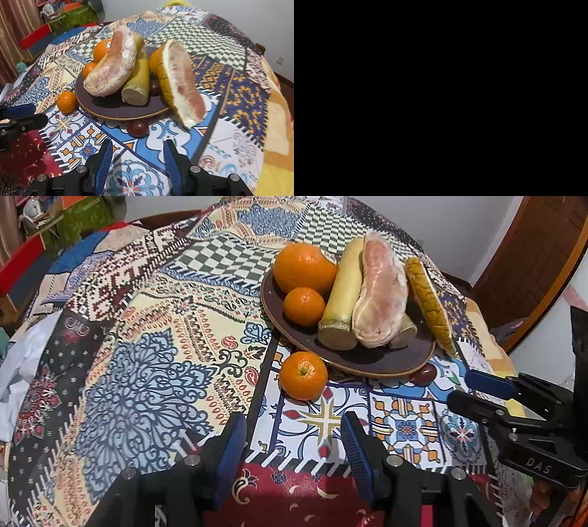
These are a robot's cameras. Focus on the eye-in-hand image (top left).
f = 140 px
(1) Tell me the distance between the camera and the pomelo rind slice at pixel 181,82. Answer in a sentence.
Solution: The z-distance from the camera to the pomelo rind slice at pixel 181,82 is 14.4 cm.
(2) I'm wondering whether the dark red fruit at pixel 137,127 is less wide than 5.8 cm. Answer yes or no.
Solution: yes
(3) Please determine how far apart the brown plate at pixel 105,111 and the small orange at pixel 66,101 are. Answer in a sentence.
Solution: The distance separating the brown plate at pixel 105,111 and the small orange at pixel 66,101 is roughly 6.3 cm.
